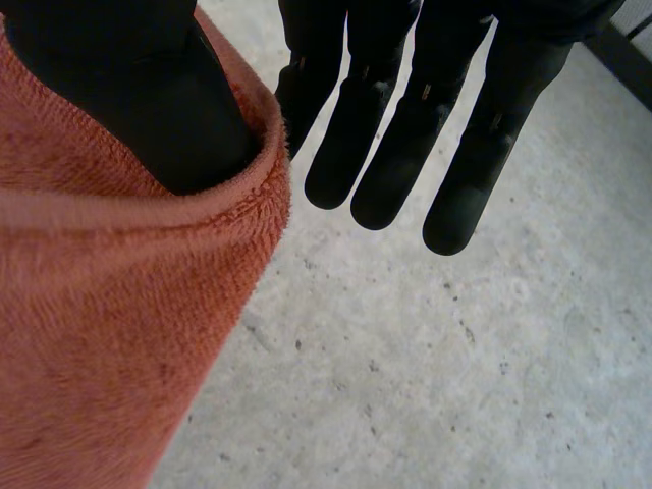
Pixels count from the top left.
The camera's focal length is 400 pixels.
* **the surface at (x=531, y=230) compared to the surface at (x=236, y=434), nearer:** the surface at (x=236, y=434)
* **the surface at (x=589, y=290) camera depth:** 670 mm
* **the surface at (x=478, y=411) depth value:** 532 mm
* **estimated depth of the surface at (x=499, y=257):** 623 mm
